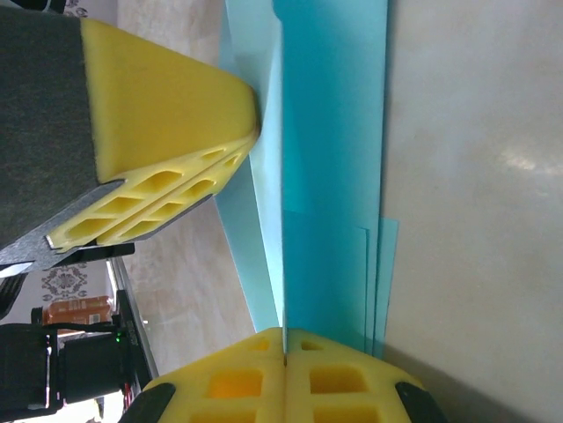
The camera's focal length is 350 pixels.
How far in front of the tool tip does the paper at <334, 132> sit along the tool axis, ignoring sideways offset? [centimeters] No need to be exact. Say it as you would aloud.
two centimetres
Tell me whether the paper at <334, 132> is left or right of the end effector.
right
